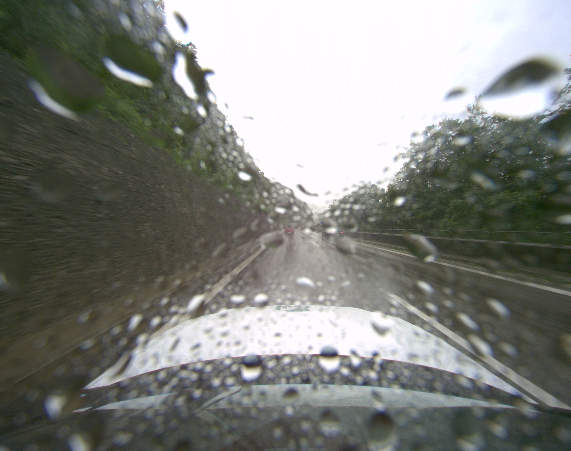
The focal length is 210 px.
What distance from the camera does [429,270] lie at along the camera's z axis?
23.8 feet

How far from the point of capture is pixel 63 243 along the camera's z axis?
133 inches

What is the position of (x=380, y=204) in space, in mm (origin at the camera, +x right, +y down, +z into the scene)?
(23305, -4973, 54940)

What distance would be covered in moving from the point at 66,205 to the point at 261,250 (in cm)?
1007

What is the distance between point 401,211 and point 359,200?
78.9 ft

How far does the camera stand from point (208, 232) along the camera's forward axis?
9.47 meters

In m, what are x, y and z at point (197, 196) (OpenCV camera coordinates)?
(-4.05, -1.22, 9.37)

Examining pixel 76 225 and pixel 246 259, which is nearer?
pixel 76 225

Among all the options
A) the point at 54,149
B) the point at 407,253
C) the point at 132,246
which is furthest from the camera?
the point at 407,253

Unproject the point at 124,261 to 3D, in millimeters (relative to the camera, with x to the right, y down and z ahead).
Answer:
(-3459, 766, 4468)

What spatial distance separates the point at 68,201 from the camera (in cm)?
367

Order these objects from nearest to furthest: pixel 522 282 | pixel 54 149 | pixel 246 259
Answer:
pixel 54 149, pixel 522 282, pixel 246 259

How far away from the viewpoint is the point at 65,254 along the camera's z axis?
334cm

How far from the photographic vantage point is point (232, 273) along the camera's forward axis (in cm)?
698

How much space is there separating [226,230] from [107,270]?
8.16 metres

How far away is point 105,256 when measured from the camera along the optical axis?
4.06 m

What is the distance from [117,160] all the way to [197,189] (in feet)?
15.4

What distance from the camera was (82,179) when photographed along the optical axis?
4049 mm

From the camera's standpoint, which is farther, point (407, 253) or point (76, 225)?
point (407, 253)

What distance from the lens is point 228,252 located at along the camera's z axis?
11113 millimetres

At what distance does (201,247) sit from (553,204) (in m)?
30.8

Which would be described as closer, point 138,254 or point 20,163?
point 20,163

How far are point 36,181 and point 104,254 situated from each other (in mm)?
1461
